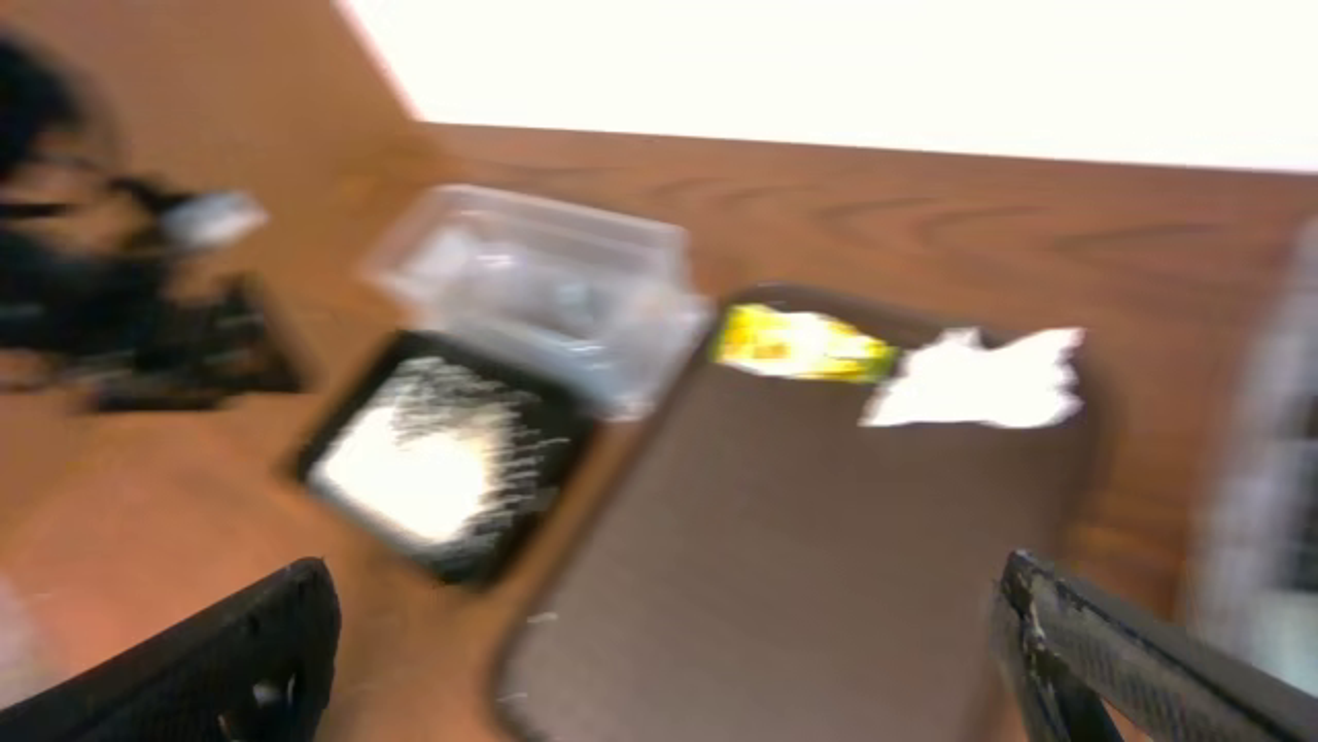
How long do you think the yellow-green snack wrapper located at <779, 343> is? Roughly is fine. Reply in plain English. Roughly 14 cm at its longest.
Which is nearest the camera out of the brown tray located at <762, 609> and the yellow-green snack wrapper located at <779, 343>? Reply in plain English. The brown tray is nearer the lens.
